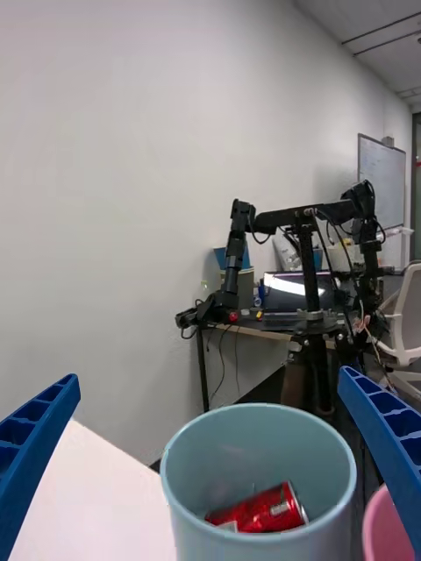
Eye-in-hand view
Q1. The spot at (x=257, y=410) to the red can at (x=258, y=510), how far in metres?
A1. 0.09 m

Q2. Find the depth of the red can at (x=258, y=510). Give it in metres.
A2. 0.33 m

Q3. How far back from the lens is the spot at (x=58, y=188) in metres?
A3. 1.34 m

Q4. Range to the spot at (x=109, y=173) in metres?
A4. 1.50 m

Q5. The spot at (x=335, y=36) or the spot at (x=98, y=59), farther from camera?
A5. the spot at (x=335, y=36)

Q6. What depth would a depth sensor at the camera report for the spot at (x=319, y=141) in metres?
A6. 3.00 m

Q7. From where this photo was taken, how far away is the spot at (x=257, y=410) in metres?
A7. 0.37 m

